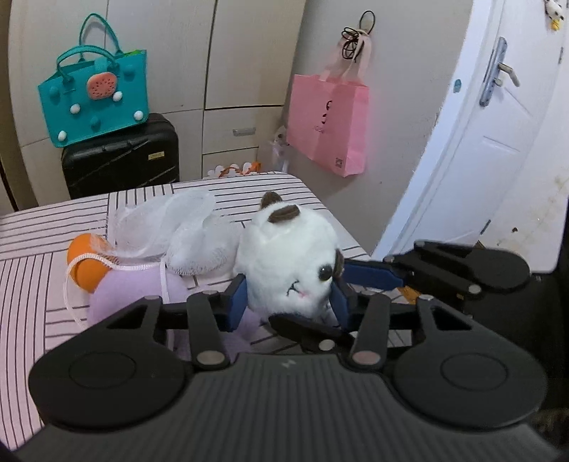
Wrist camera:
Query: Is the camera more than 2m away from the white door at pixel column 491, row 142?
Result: No.
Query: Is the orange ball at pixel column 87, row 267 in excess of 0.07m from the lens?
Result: Yes.
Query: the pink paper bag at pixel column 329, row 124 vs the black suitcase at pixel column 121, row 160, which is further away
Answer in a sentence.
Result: My answer is the pink paper bag.
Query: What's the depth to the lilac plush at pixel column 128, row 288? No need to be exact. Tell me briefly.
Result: 0.13m or so.
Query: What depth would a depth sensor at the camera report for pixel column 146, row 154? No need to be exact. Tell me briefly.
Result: 0.63m or so.
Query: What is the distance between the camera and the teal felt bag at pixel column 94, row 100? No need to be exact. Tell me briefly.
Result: Close to 0.49m.
